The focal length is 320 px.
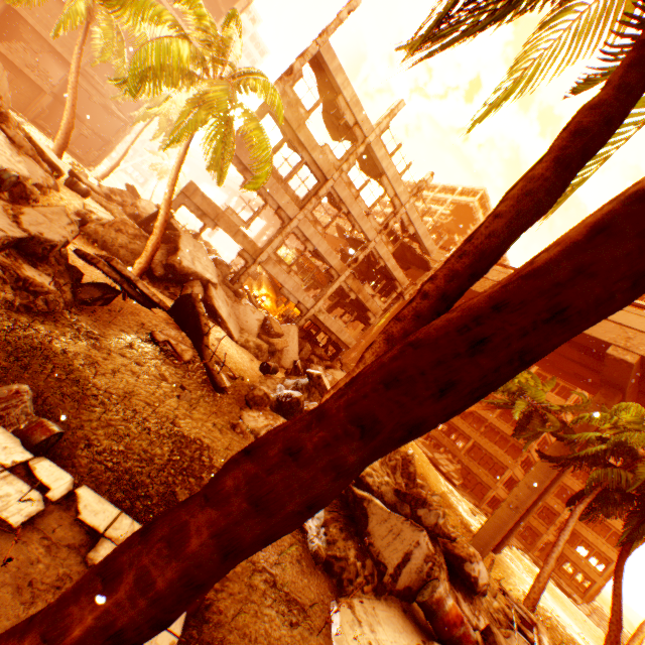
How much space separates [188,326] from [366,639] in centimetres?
848

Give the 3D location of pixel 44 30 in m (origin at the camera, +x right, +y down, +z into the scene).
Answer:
(-22.09, -23.21, 25.66)

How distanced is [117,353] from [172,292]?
588 centimetres

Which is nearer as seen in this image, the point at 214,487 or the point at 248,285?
the point at 214,487

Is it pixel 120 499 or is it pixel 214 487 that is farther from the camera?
pixel 120 499

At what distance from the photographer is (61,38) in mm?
26250

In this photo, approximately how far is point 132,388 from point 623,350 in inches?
1139

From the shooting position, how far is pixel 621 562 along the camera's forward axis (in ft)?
48.1

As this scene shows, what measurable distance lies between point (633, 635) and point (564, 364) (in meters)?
18.8

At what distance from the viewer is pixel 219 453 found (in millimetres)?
6559

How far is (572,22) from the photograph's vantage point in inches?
209

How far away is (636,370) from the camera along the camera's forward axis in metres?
22.4

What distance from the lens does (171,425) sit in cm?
630

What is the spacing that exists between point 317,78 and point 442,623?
70.2 feet

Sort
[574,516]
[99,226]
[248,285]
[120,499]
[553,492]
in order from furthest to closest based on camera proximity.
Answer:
1. [553,492]
2. [248,285]
3. [574,516]
4. [99,226]
5. [120,499]

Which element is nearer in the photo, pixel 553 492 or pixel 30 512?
pixel 30 512

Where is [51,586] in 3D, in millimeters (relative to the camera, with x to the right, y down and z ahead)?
(-2132, 2076, 2541)

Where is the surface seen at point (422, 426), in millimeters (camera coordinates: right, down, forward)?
(248, 258, 797)

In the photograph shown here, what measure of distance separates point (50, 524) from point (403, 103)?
22.0m

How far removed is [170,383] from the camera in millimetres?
7637

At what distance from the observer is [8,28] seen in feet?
89.2

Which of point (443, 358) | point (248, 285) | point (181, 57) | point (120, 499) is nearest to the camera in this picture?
point (443, 358)

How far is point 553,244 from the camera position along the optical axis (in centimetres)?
81
